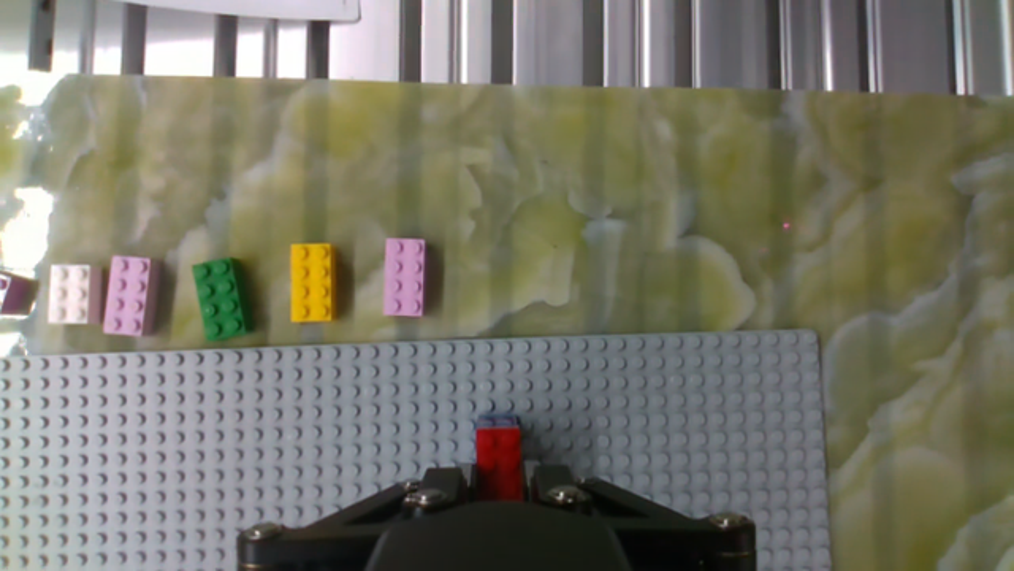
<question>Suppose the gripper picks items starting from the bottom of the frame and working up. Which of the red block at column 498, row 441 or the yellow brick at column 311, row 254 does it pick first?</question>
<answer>the red block</answer>
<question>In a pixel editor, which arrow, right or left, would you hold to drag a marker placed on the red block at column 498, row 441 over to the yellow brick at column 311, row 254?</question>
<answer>left</answer>
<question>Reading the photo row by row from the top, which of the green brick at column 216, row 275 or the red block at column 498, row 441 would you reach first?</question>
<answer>the green brick</answer>
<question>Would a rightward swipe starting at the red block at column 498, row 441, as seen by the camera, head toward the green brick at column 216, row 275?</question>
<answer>no</answer>
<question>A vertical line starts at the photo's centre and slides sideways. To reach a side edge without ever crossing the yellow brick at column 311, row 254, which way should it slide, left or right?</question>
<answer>right</answer>
